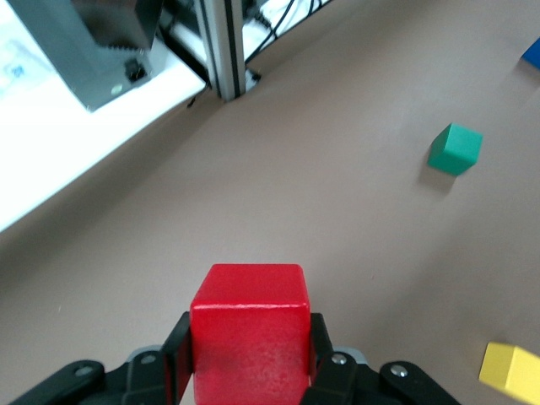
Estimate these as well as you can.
[INFO] depth at the spot at 204,156 (centimetres): 48.9
[INFO] depth reading for the spot at 239,43 (centimetres): 41.4
[INFO] the red block at 248,334 distance from viewpoint (centimetres): 13.1
